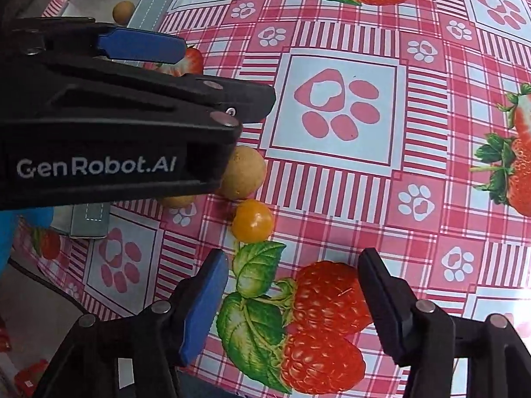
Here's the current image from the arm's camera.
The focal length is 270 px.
(1) Estimate the yellow-orange tomato near column 253, row 222's real width, not how big it looks in the image. (in cm)
Solution: 1.9
(2) Compute the depth of the yellow-orange tomato near column 253, row 222 in camera coordinates. (in cm)
Solution: 12.1
